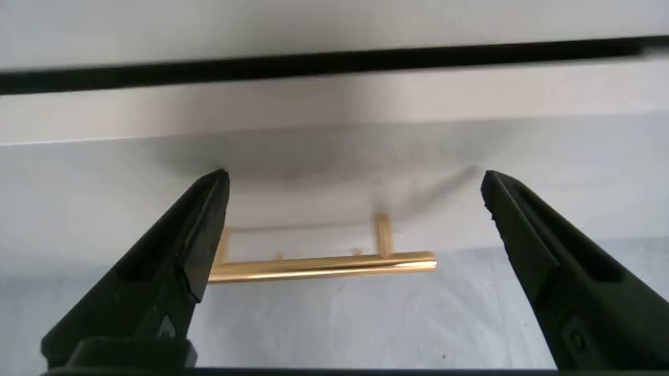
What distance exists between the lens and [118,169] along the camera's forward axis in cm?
12.5

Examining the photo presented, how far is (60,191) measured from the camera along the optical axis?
140 mm

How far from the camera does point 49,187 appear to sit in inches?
5.34

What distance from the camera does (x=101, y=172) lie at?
0.415 ft

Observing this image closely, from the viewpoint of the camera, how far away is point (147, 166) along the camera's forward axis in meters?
0.124

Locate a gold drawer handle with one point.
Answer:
(319, 266)

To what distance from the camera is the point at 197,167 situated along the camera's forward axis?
128mm

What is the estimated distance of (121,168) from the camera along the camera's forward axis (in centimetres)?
12.5

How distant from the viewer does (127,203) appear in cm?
15.3
